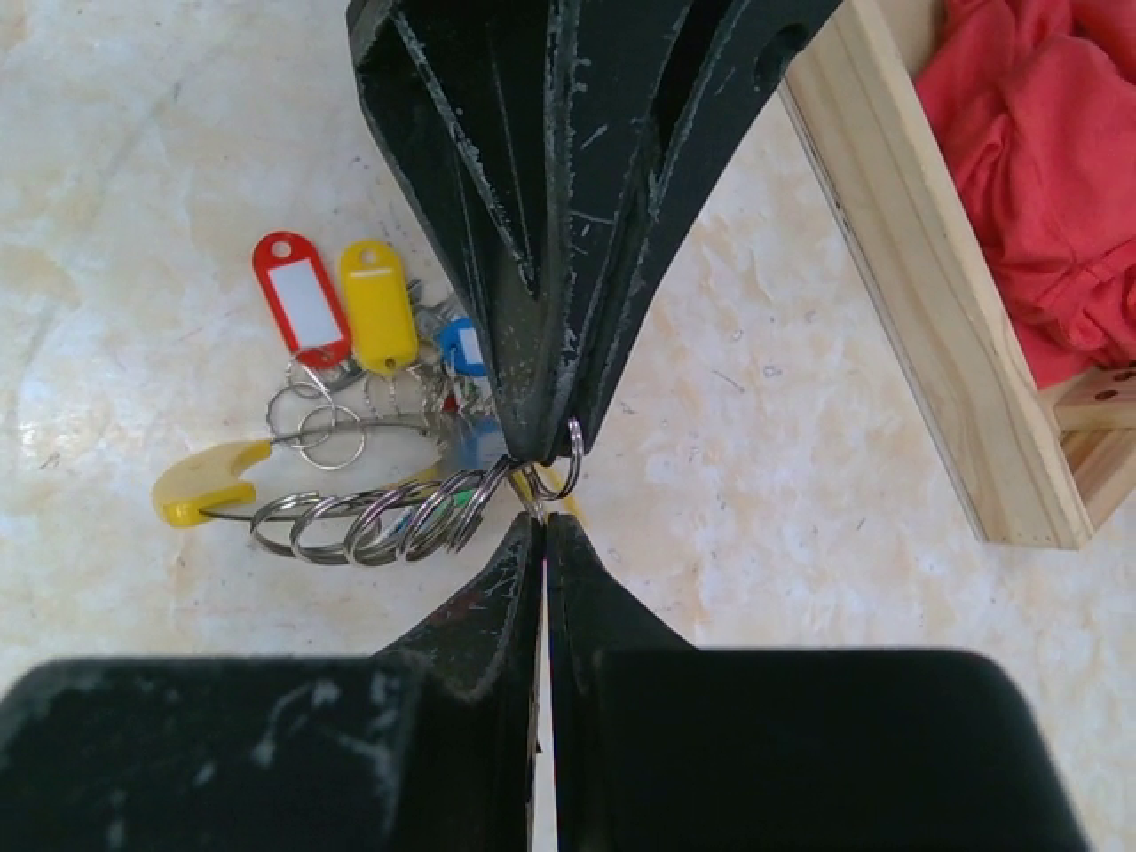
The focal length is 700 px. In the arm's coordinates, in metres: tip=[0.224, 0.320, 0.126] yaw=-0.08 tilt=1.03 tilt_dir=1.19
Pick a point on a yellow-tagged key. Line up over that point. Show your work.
Yellow-tagged key: at (384, 338)
Going straight down, the gripper lands at: (414, 510)
Error right in the picture ≈ -0.014 m
Error up in the picture ≈ 0.060 m
Picture right, in the arm's axes = (cos(yaw), sin(yaw)) = (cos(-0.08), sin(-0.08)) = (0.997, -0.080)
Picture up, in the arm's axes = (-sin(yaw), cos(yaw)) = (0.080, 0.997)
Move = error right × picture right + error up × picture up = -0.014 × (0.997, -0.080) + 0.060 × (0.080, 0.997) = (-0.009, 0.061) m
New position = tip + move = (0.224, 0.320) + (-0.009, 0.061) = (0.215, 0.381) m
Distance to move = √((-0.009)² + 0.061²) = 0.062 m
Already lined up (within 0.02 m)? 0.062 ≥ 0.02, so no
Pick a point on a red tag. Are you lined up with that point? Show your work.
Red tag: at (290, 270)
Going straight down, the gripper lands at: (414, 510)
Error right in the picture ≈ -0.046 m
Error up in the picture ≈ 0.082 m
Picture right, in the arm's axes = (cos(yaw), sin(yaw)) = (cos(-0.08), sin(-0.08)) = (0.997, -0.080)
Picture up, in the arm's axes = (-sin(yaw), cos(yaw)) = (0.080, 0.997)
Move = error right × picture right + error up × picture up = -0.046 × (0.997, -0.080) + 0.082 × (0.080, 0.997) = (-0.039, 0.085) m
New position = tip + move = (0.224, 0.320) + (-0.039, 0.085) = (0.185, 0.405) m
Distance to move = √((-0.039)² + 0.085²) = 0.094 m
Lined up (within 0.02 m)? 0.094 ≥ 0.02, so no
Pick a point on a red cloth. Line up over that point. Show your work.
Red cloth: at (1026, 87)
Going straight down, the gripper lands at: (414, 510)
Error right in the picture ≈ 0.254 m
Error up in the picture ≈ 0.191 m
Picture right, in the arm's axes = (cos(yaw), sin(yaw)) = (cos(-0.08), sin(-0.08)) = (0.997, -0.080)
Picture up, in the arm's axes = (-sin(yaw), cos(yaw)) = (0.080, 0.997)
Move = error right × picture right + error up × picture up = 0.254 × (0.997, -0.080) + 0.191 × (0.080, 0.997) = (0.269, 0.170) m
New position = tip + move = (0.224, 0.320) + (0.269, 0.170) = (0.493, 0.490) m
Distance to move = √(0.269² + 0.170²) = 0.318 m
Already lined up (within 0.02 m)? 0.318 ≥ 0.02, so no
